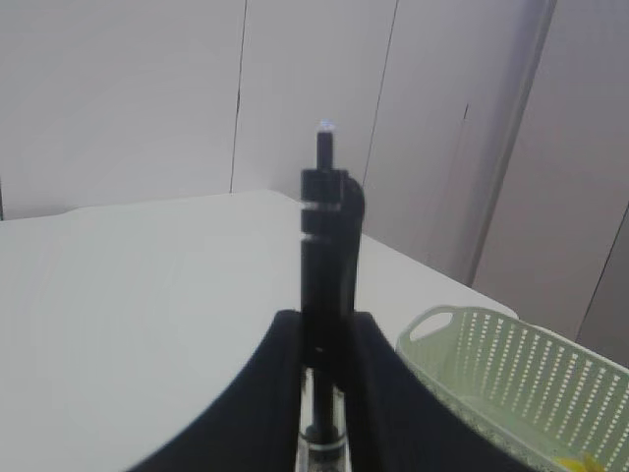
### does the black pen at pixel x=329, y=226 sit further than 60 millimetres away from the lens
Yes.

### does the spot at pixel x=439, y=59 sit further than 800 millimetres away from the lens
Yes.

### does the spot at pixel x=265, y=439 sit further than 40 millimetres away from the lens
Yes.

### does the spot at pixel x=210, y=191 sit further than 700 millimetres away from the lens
Yes.

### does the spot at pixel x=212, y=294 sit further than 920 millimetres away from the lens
No.

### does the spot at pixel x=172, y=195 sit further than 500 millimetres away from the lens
Yes.

